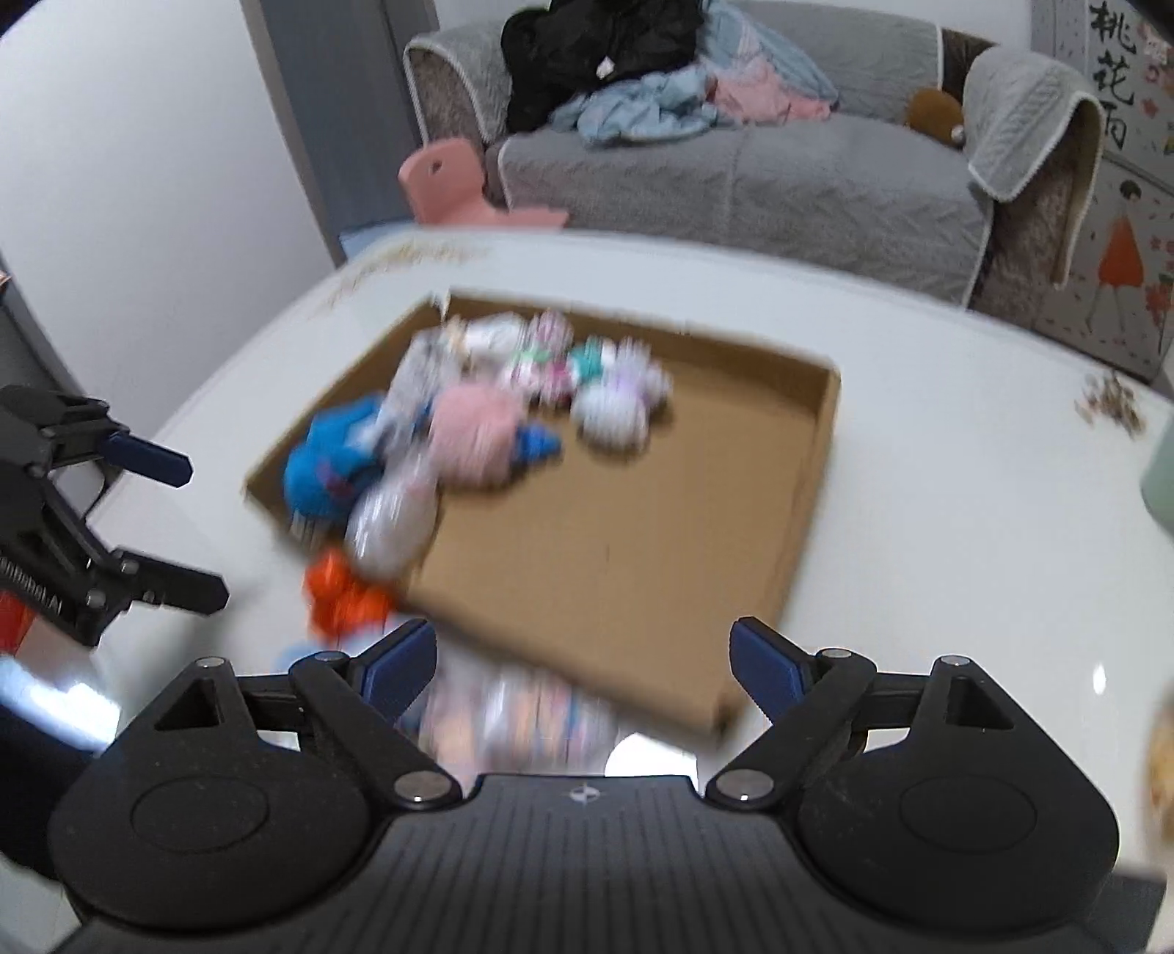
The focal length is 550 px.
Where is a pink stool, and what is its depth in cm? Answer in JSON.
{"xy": [448, 180], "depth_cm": 105.7}
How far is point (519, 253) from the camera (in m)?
0.54
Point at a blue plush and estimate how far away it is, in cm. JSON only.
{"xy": [331, 463], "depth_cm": 28.2}
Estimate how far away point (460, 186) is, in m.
1.09
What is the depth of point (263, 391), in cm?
46.1
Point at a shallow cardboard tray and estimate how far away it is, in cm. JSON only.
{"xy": [646, 529], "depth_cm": 29.9}
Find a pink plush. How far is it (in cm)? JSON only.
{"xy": [474, 434], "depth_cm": 30.4}
